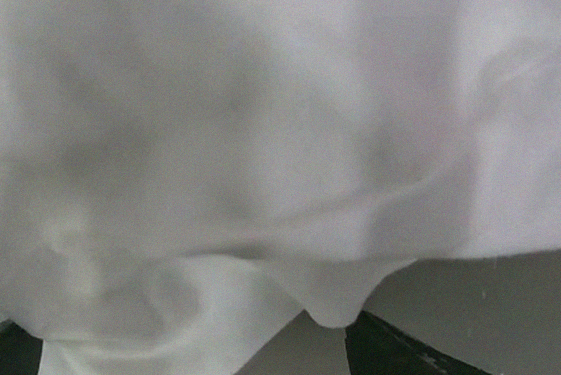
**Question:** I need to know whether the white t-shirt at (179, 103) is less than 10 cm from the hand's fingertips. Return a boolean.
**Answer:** true

